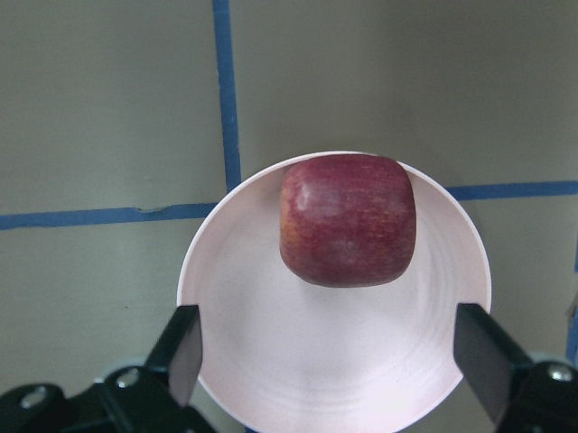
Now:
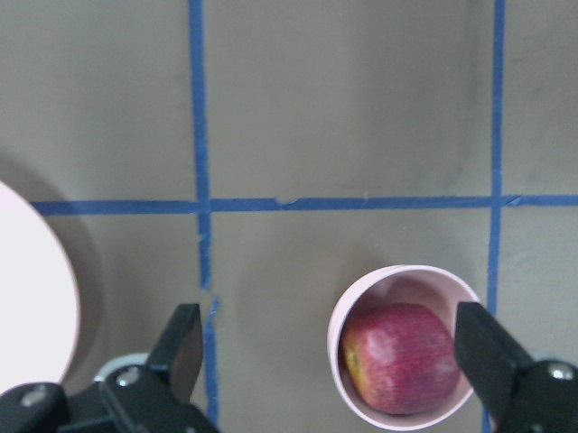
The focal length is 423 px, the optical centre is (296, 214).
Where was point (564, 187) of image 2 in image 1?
out of view
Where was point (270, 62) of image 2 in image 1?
out of view
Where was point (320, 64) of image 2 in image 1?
out of view
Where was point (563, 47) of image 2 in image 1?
out of view
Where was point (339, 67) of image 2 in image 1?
out of view
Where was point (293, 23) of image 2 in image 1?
out of view
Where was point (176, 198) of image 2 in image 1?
[563, 177]
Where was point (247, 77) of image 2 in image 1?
out of view
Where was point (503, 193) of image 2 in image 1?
out of view
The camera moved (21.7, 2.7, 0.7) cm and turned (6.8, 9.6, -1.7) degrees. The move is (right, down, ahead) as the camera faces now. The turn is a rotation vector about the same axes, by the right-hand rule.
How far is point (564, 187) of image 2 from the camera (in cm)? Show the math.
In image 1: out of view, so can't triangulate
Depth ~ 37.3 cm
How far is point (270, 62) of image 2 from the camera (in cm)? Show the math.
In image 1: out of view, so can't triangulate
Depth ~ 30.8 cm
